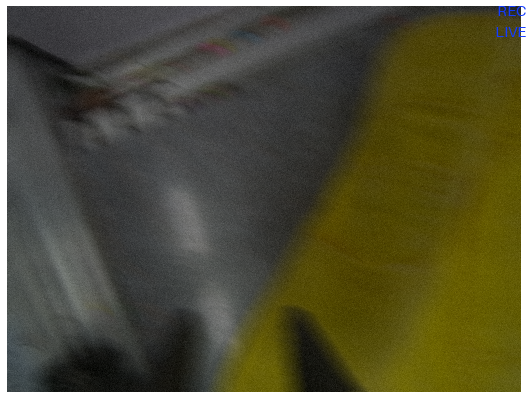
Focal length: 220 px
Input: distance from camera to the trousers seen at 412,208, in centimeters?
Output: roughly 9.5 cm
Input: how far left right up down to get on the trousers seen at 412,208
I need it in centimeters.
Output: 7.6 cm to the right, then 4.2 cm up
